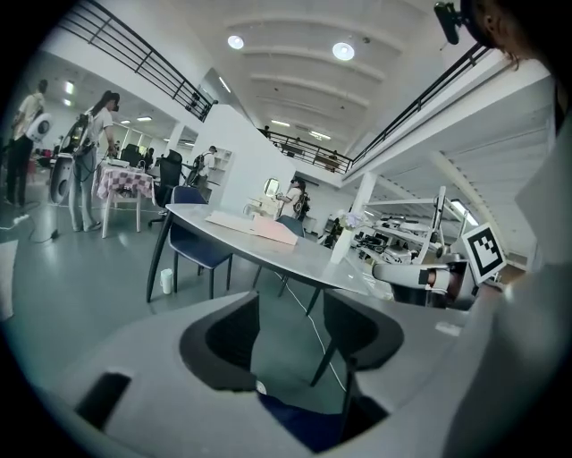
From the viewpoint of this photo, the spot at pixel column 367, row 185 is 2.85 m away.
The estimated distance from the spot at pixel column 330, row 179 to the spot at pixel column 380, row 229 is 3.88 m.
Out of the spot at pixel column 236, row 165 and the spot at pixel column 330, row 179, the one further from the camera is the spot at pixel column 330, row 179.
